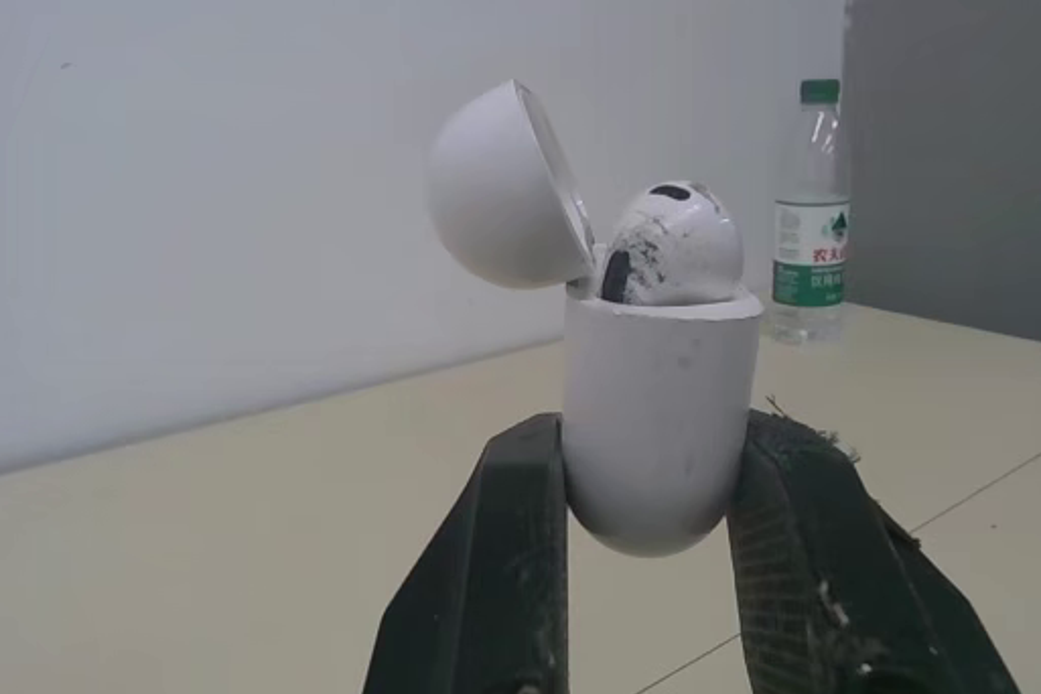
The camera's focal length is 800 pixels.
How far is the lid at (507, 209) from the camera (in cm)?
8.1
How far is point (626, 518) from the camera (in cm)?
8.5
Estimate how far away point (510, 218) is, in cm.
7.8
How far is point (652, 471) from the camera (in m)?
0.08
